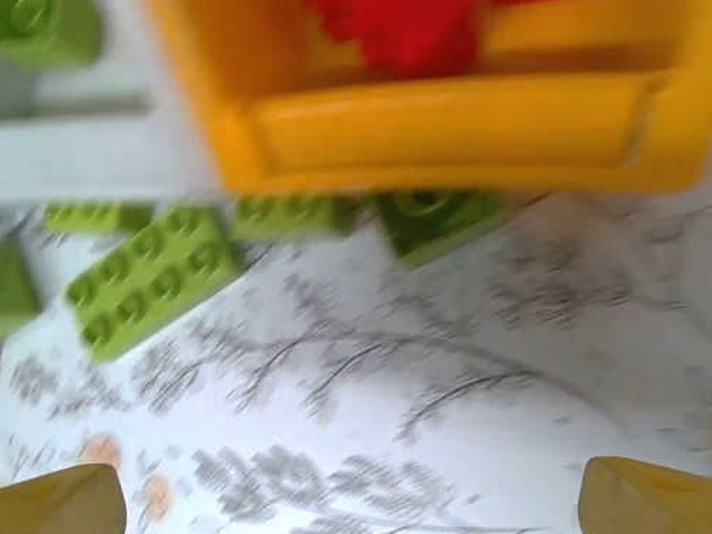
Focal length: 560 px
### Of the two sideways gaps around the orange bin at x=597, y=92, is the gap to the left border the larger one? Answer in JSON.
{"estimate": "yes"}

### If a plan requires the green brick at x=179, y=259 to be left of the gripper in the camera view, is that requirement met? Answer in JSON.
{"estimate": "yes"}

